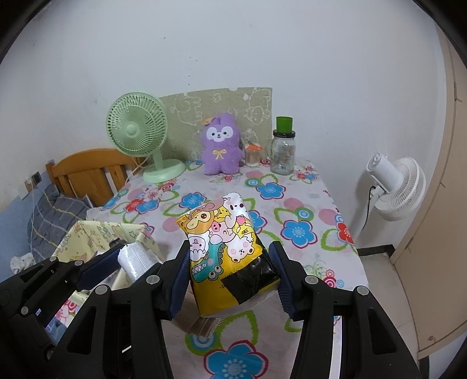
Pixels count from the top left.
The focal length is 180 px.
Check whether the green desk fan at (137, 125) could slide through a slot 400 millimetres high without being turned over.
yes
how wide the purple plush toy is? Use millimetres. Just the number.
125
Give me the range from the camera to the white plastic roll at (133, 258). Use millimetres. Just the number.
118
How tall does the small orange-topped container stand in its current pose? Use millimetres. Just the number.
82
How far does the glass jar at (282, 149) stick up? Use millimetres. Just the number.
136
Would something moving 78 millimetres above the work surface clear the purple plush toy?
no
